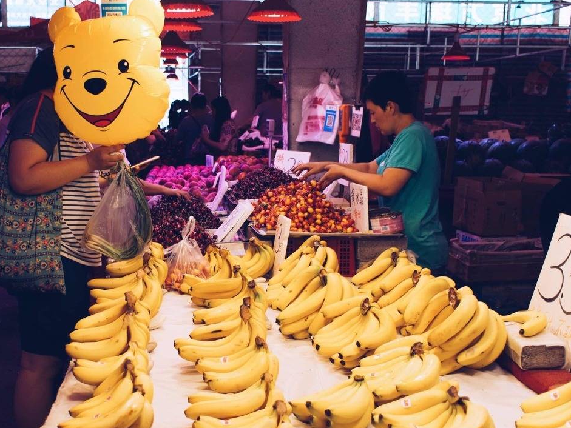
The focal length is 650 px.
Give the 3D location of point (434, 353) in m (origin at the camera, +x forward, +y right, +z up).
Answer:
(2.18, 0.50, -0.47)

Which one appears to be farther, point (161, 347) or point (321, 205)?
point (321, 205)

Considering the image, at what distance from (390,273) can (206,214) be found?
1717mm

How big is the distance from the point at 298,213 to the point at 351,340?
1.63 metres

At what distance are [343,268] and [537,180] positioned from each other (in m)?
4.70

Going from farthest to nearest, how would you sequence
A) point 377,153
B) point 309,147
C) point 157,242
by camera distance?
point 377,153 > point 309,147 > point 157,242

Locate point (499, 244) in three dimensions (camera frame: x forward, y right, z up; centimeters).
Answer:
(635, 207, -30)

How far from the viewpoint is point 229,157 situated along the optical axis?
7290mm

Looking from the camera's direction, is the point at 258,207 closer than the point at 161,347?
No

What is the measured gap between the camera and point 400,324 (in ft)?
8.38

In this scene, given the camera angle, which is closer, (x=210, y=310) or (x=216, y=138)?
(x=210, y=310)

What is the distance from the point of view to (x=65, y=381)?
211 centimetres

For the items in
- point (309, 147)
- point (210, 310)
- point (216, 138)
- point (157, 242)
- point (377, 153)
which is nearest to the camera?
point (210, 310)

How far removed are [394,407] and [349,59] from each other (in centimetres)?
494

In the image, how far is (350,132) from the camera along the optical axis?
563 centimetres

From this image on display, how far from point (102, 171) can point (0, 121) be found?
3.96 metres

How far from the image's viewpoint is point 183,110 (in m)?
14.0

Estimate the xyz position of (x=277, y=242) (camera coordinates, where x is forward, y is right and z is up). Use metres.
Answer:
(3.66, -0.05, -0.16)

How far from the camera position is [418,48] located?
17.3 meters

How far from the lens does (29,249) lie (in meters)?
2.62

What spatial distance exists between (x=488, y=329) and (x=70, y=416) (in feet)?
4.72

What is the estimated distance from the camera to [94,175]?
290cm

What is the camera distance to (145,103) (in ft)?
8.45
